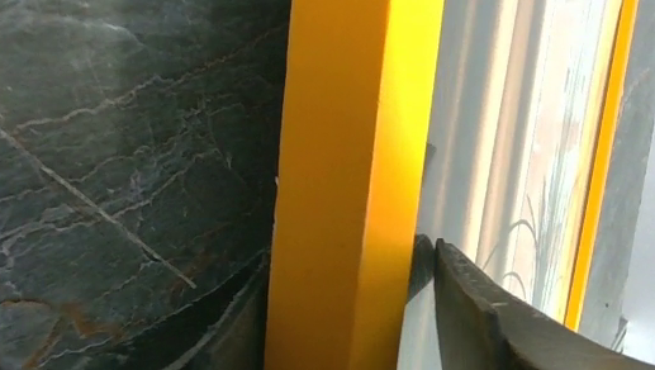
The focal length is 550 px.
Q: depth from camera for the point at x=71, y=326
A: Roughly 11 centimeters
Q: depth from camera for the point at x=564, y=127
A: Roughly 27 centimeters
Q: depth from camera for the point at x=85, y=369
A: Roughly 8 centimeters
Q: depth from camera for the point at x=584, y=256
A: Roughly 36 centimeters
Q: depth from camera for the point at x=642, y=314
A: Roughly 70 centimeters
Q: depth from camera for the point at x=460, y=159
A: Roughly 19 centimeters
